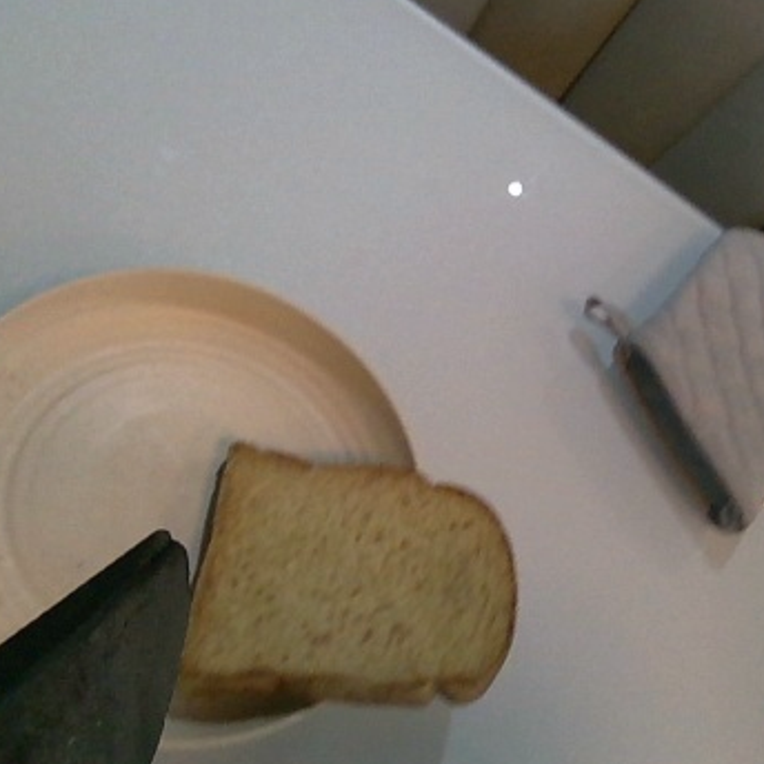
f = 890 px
Input: fingers -> the bread near <347, 587>: lateral, vertical, depth?
Output: Left: 6.0 cm / down: 19.6 cm / forward: 20.8 cm.
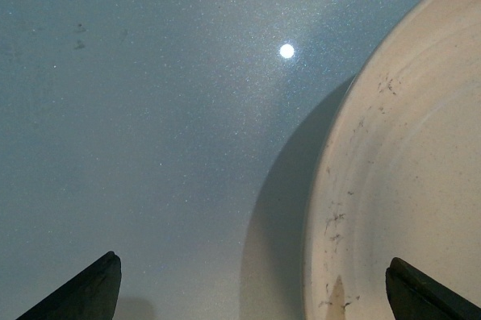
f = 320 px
Input: fingers -> the plate near <400, 202>: lateral, vertical, depth?
Output: Right: 6.3 cm / up: 0.3 cm / forward: 3.3 cm.
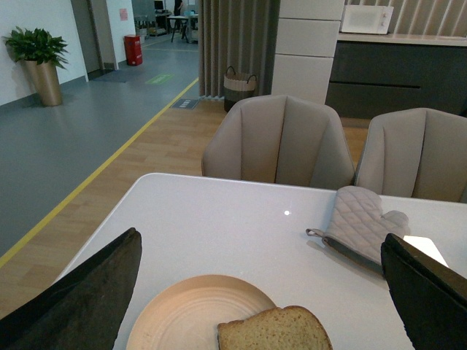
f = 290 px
Input: fingers -> the bread near <276, 330>: lateral, vertical, depth?
Output: Right: 5.0 cm / down: 30.1 cm / forward: 15.7 cm.
